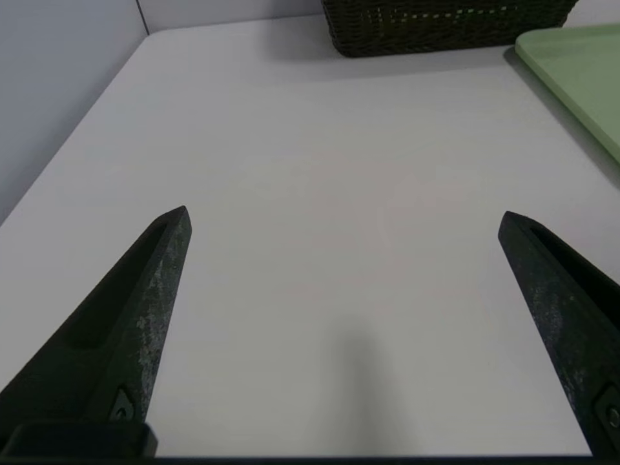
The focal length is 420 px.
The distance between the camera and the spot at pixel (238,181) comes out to 305 millimeters.
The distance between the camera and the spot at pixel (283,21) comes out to 557 millimeters.
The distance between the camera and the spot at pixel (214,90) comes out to 425 millimeters.
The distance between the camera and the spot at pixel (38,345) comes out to 217 millimeters.
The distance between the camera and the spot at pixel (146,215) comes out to 287 millimeters.
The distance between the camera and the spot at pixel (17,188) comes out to 334 millimeters.
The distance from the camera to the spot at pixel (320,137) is 338 millimeters.
